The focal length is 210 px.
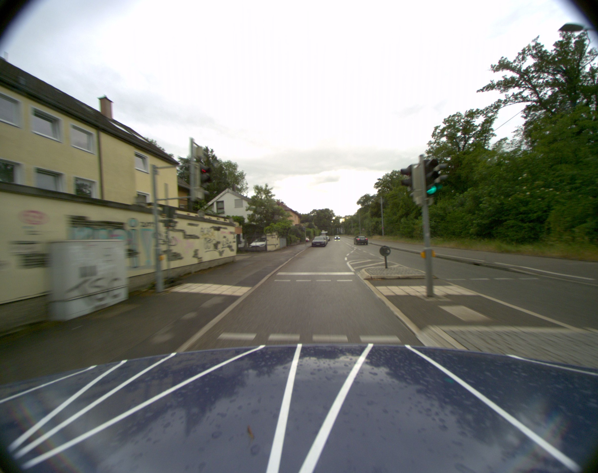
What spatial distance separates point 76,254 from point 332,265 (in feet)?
33.0

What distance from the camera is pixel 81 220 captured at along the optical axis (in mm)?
4442

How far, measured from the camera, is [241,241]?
84.4ft

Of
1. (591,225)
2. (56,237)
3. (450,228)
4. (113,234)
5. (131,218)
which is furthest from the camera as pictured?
(450,228)

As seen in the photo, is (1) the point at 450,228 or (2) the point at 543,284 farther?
(1) the point at 450,228

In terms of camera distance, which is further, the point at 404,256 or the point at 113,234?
the point at 404,256

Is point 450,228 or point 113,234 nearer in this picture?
point 113,234

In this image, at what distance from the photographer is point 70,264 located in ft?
12.6

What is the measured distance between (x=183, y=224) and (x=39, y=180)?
804cm

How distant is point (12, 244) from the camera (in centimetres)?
342

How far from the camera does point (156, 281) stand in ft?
20.4

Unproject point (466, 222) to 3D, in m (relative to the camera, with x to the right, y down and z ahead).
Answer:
(14.13, -1.41, 17.83)

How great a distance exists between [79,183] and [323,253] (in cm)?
1699

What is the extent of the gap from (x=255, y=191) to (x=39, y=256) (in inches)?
963

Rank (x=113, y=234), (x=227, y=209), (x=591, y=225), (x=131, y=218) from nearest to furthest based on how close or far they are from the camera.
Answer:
(x=113, y=234)
(x=131, y=218)
(x=591, y=225)
(x=227, y=209)

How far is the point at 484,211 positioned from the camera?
14.2m

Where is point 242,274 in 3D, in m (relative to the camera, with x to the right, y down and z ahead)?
(-2.50, 1.51, 9.05)

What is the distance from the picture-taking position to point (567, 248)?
10008 millimetres

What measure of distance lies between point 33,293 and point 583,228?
60.9 feet

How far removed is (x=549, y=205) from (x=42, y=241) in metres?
20.7

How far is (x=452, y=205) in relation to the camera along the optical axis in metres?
21.7

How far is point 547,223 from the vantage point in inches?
444

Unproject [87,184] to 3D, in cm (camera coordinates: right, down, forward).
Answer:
(-1139, -289, 1125)
